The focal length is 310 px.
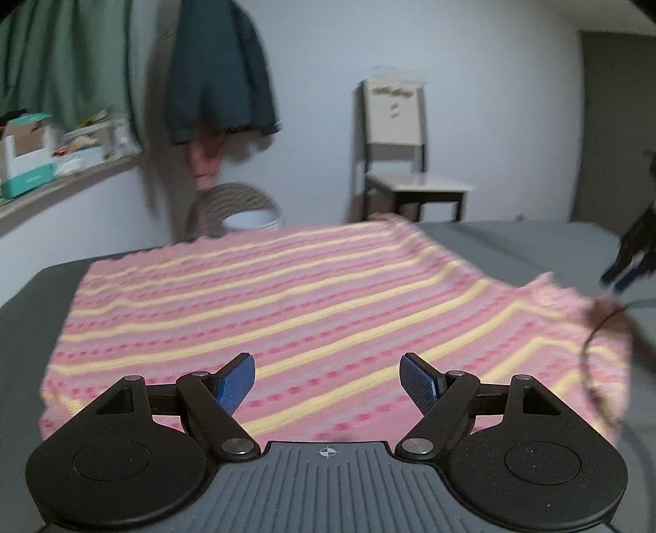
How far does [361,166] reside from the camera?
1.601 metres

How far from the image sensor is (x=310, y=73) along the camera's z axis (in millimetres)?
1292

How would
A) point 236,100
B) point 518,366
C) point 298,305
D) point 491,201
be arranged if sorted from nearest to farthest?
point 518,366
point 298,305
point 236,100
point 491,201

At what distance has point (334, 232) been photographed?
50.0cm

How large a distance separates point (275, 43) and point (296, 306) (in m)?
1.491

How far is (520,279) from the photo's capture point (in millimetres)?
377

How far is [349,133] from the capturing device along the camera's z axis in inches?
59.05

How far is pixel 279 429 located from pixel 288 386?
4.1cm

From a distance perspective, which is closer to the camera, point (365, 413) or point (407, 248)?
point (365, 413)

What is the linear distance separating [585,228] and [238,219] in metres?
1.332

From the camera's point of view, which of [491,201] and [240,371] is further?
[491,201]

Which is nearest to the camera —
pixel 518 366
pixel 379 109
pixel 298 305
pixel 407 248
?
pixel 518 366

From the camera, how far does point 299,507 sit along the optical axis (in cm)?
4.3

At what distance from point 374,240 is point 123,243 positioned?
0.861 m

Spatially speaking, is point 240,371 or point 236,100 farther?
point 236,100

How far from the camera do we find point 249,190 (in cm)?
152.3

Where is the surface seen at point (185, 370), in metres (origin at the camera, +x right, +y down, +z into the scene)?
(-0.120, 0.075, 0.233)

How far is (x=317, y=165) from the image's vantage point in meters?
1.553

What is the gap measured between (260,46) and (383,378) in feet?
4.658

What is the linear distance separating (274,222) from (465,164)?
1.248m

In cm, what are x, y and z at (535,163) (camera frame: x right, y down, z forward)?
(152.6, -87.3, 175.5)

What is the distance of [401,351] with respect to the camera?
0.260 meters

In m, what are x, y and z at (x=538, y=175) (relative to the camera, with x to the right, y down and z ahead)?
(1.582, -0.802, 1.804)
